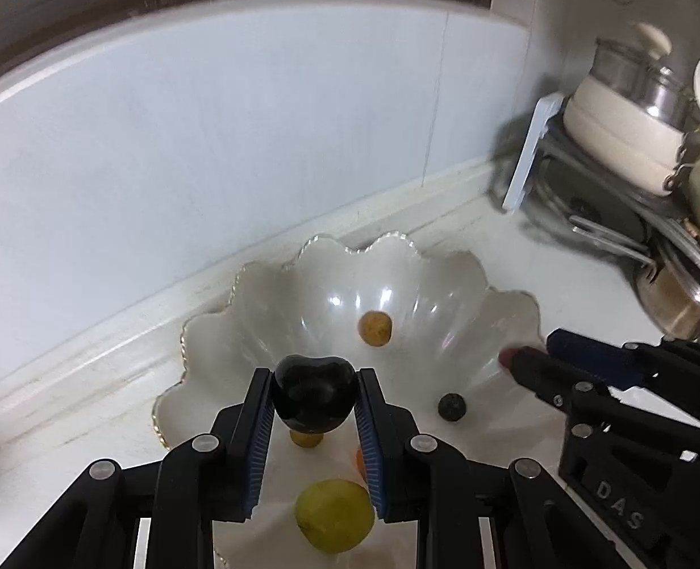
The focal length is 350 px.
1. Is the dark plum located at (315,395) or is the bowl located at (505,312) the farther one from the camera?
bowl
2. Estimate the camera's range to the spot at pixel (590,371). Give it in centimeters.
13.6
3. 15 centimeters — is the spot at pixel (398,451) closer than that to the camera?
yes
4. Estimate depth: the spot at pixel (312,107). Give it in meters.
0.228
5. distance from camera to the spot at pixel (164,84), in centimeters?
15.2
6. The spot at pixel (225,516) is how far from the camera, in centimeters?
6.0
